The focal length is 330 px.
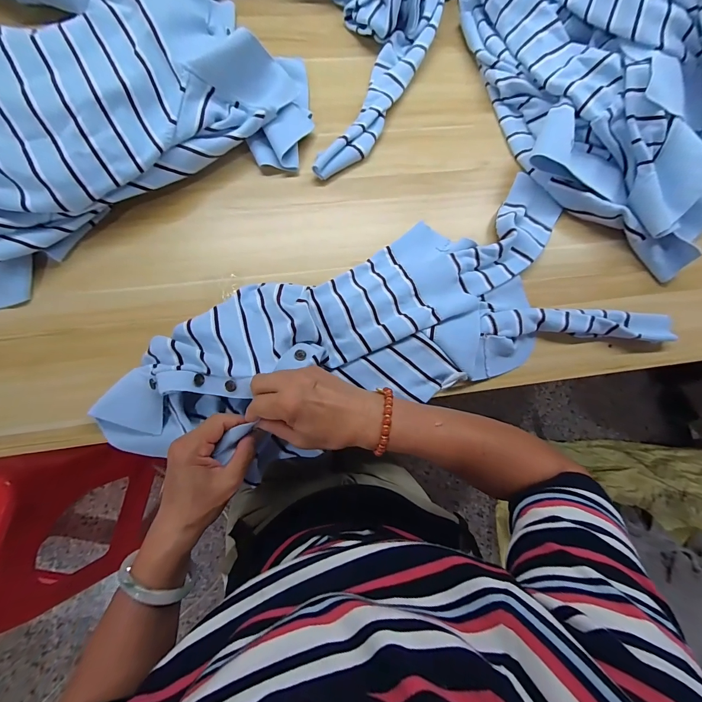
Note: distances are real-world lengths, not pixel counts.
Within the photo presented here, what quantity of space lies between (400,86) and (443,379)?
1.470ft

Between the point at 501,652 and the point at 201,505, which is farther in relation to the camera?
the point at 201,505

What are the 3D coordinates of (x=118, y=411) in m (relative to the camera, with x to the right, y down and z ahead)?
(-0.273, 0.071, 0.394)

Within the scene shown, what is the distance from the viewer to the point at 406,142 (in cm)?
50.9

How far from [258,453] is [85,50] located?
0.522 meters

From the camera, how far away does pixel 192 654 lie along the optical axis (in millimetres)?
258

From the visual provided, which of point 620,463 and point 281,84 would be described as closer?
point 281,84

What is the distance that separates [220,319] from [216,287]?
0.251ft

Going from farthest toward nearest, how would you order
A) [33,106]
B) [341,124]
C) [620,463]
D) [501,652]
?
[620,463]
[341,124]
[33,106]
[501,652]

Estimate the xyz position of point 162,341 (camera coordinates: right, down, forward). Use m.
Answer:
(-0.219, -0.011, 0.389)

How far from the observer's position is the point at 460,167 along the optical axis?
503 millimetres

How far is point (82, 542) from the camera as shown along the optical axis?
39.23 inches

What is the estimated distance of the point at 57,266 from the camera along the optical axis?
443mm

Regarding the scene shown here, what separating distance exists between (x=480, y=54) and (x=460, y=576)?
70.3 centimetres

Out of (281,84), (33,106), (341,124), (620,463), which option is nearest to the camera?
(33,106)

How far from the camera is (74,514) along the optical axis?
39.45 inches

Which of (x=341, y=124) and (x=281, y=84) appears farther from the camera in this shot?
(x=341, y=124)

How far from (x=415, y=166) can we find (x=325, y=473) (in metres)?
0.503

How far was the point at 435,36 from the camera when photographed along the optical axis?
0.535 m

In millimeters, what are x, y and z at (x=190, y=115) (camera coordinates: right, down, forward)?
(-203, -298, 424)

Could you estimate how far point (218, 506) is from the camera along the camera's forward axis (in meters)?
0.312

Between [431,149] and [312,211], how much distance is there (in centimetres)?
20.4

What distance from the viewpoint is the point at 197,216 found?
0.479 meters
